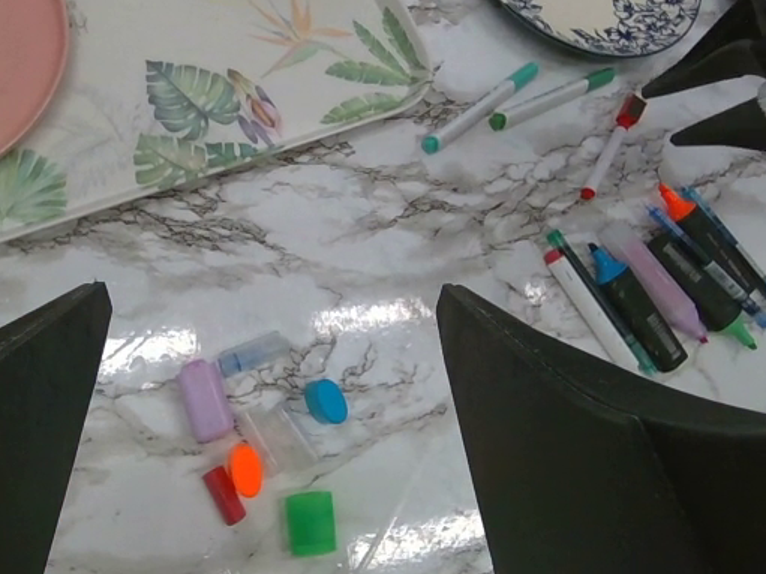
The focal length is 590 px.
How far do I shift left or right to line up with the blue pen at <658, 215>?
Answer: 27.3 centimetres right
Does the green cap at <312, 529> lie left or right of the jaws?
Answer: right
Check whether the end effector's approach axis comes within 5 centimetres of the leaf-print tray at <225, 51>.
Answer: nope
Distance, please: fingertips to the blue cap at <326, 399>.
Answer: approximately 19.7 centimetres
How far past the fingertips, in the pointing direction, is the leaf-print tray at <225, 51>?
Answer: approximately 27.4 centimetres
